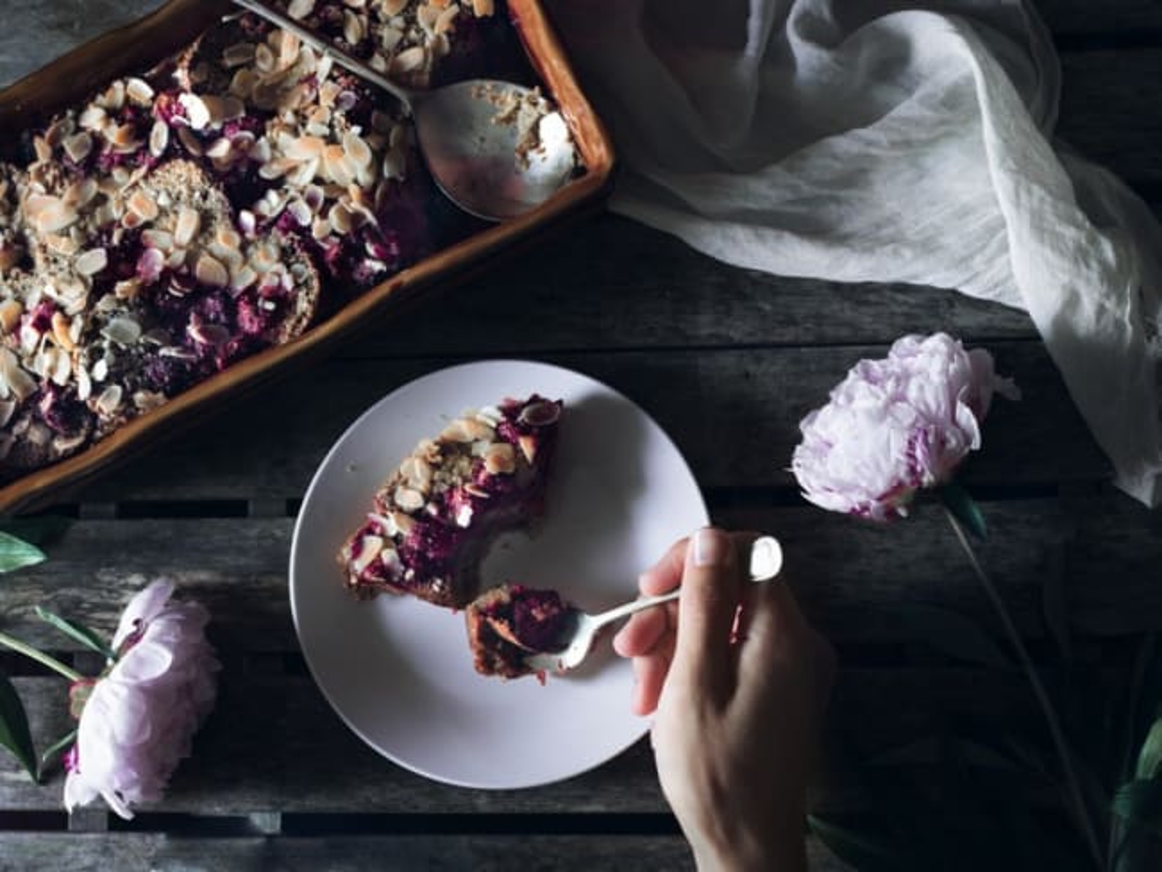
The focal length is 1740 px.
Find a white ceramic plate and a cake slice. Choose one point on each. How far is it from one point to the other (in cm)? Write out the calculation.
White ceramic plate: pixel (565, 554), depth ≈ 83.0 cm
Cake slice: pixel (454, 504), depth ≈ 80.6 cm
Difference in the image plane ≈ 5.7 cm
Depth difference = 83.0 - 80.6 = 2.4 cm
Total distance = sqrt(difference in the image plane^2 + depth difference^2) = sqrt(5.7^2 + 2.4^2) = 6.2 cm
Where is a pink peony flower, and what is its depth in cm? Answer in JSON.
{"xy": [143, 704], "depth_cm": 77.6}
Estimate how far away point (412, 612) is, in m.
0.830
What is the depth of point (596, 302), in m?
0.856
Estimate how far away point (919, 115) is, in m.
0.841
